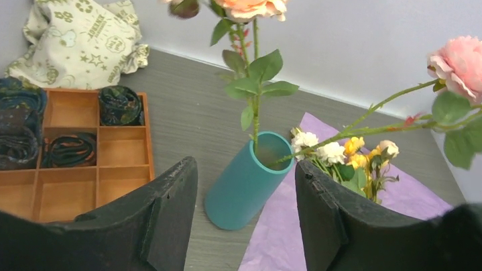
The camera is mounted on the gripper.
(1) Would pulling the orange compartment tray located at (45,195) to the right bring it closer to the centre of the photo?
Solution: yes
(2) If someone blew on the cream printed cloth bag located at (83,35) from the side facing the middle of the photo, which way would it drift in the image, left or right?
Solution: left
